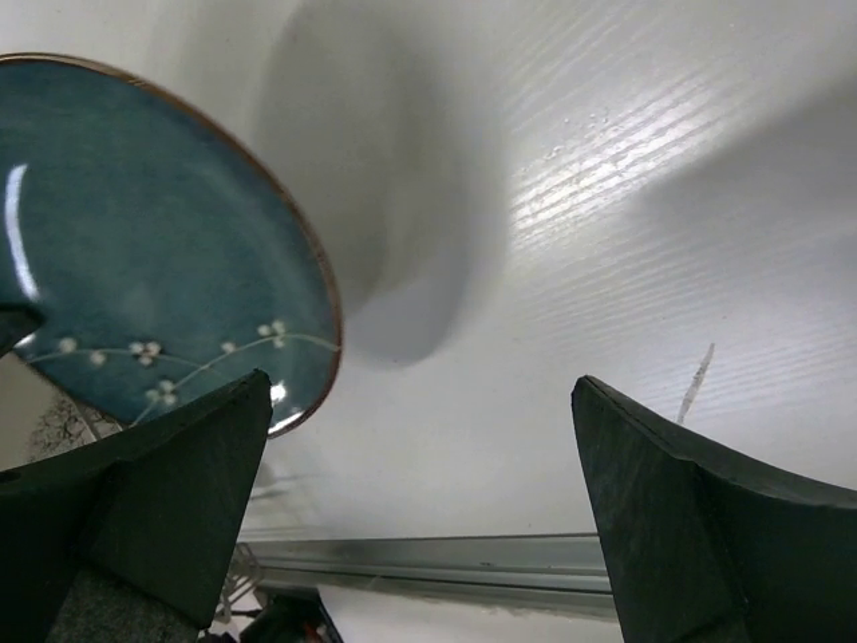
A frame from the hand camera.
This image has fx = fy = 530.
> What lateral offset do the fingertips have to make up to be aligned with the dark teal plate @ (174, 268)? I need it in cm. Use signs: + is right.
-12.8
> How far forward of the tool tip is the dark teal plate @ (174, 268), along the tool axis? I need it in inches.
4.2
